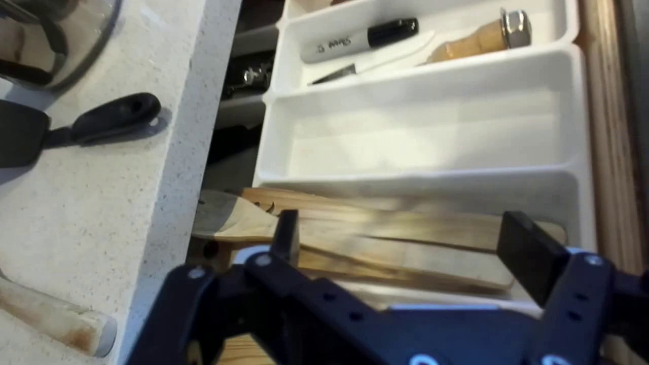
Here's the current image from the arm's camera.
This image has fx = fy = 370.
between the spot at (x=347, y=302) and the wooden spoon seen at (x=248, y=219) which is further from camera
The wooden spoon seen at (x=248, y=219)
How far away does the counter seen at (x=91, y=203) sit from the point where this was shot?
0.303 m
Which of the spot at (x=320, y=319) or the spot at (x=83, y=20) is the shorter distance from the camera?
The spot at (x=320, y=319)
Where along the depth axis is the spot at (x=442, y=257), counting from the camera?
0.289 m
Estimate, in the real 3D scene, the distance from the wooden spoon seen at (x=248, y=219) to the counter seen at (x=91, y=203).
0.126 m
What depth does the camera see the spot at (x=99, y=139) at?
0.315 m
Who is nearer to the camera, the spot at (x=183, y=271) or the spot at (x=574, y=133)?
The spot at (x=183, y=271)
Work out how far the spot at (x=574, y=133) is from the spot at (x=442, y=257).
0.129 m
